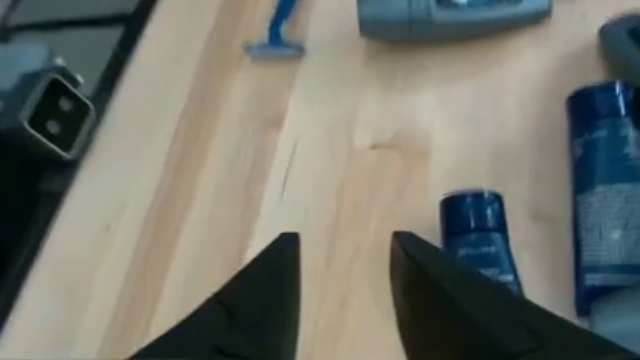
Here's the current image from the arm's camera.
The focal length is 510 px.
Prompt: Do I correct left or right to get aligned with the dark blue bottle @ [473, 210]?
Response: My answer: right.

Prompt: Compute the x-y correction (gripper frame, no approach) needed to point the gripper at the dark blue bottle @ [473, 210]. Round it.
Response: It's 6 cm to the right and 4 cm down.

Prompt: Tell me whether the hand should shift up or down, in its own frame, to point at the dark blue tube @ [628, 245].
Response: For pointing at the dark blue tube @ [628, 245], the required vertical shift in the tool frame is down.

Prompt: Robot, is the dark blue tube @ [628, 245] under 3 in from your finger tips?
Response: Nope.

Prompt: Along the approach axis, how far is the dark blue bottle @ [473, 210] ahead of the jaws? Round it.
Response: 11 cm in the pointing direction.

